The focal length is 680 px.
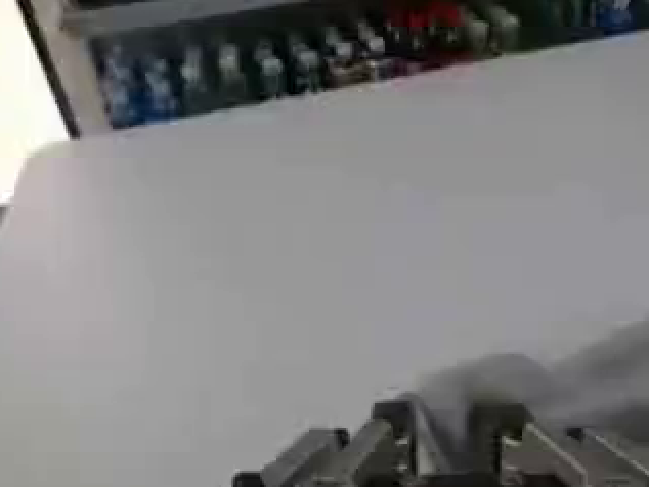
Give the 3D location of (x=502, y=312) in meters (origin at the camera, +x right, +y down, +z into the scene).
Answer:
(0.090, 0.035, 0.333)

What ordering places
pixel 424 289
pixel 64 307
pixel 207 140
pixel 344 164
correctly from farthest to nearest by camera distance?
pixel 207 140 > pixel 344 164 > pixel 64 307 > pixel 424 289

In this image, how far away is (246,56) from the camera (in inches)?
55.56

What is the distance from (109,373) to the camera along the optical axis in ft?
1.139

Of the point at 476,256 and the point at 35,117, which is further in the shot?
the point at 35,117

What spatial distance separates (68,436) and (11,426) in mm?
31

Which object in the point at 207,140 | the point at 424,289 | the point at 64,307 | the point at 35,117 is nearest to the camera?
the point at 424,289

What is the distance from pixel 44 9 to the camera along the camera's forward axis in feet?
3.827

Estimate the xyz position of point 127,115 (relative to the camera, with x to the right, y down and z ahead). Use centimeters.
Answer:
(-36.2, -24.0, 132.3)

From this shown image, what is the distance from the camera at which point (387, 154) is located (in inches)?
19.35

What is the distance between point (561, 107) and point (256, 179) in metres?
0.242

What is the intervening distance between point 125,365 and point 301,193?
171mm

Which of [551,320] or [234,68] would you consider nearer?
[551,320]

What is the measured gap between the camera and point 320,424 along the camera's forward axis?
0.969ft

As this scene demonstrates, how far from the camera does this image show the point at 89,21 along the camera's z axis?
4.026 feet

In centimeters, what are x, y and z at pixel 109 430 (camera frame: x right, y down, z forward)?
(-9.5, 8.4, 31.5)

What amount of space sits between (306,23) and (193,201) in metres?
1.103

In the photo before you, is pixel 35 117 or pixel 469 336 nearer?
pixel 469 336

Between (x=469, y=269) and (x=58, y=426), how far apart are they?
0.711ft

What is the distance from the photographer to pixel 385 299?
1.178 feet

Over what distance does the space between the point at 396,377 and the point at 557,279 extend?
0.106 metres

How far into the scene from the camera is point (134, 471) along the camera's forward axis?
0.961 feet

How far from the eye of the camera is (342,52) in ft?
4.371
